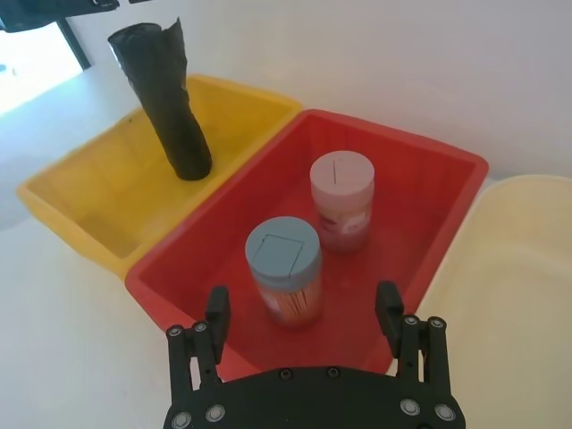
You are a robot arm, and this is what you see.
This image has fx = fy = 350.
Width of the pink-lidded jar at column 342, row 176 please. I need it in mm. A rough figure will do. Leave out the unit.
43
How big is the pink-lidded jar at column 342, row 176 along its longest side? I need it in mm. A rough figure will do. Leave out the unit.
87
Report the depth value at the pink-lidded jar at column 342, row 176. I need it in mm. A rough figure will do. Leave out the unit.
271
